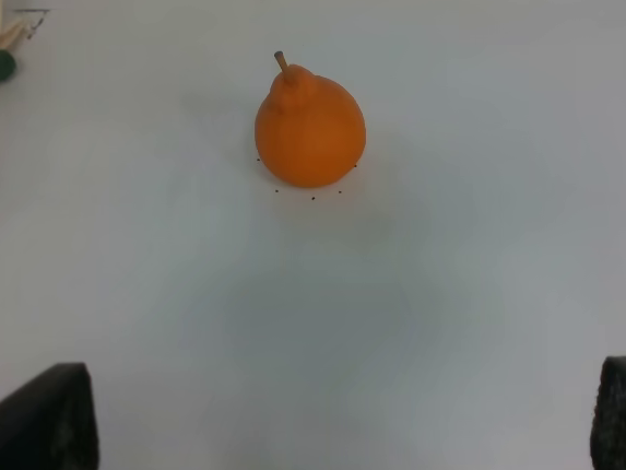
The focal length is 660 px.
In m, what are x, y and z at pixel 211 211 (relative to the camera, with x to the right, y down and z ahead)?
(-0.066, -0.015, 0.434)

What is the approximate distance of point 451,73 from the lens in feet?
1.698

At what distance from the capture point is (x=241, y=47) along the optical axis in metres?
0.550

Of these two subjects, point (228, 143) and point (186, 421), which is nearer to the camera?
point (186, 421)

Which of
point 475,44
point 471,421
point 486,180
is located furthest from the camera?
point 475,44

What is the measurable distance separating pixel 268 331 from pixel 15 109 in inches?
10.96

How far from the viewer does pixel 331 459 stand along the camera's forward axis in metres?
0.325

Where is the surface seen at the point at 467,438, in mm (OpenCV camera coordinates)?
(76, 101, 329)

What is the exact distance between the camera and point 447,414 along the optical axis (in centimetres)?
33.8

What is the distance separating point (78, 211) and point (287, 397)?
0.193m

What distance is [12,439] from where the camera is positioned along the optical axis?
0.321 feet

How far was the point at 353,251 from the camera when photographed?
407 millimetres

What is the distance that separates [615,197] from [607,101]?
98 mm

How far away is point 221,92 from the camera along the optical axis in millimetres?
514

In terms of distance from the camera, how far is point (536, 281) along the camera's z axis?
0.388 metres

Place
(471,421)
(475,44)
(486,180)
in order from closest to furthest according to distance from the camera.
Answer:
1. (471,421)
2. (486,180)
3. (475,44)

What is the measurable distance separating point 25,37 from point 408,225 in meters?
0.368

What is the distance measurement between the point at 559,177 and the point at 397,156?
4.25 inches

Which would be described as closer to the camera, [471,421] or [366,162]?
[471,421]

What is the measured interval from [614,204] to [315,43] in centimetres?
26.8

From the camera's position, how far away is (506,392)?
0.344 m

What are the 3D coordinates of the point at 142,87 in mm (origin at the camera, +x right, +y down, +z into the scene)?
(-131, -113, 519)

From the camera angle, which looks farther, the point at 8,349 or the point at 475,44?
the point at 475,44
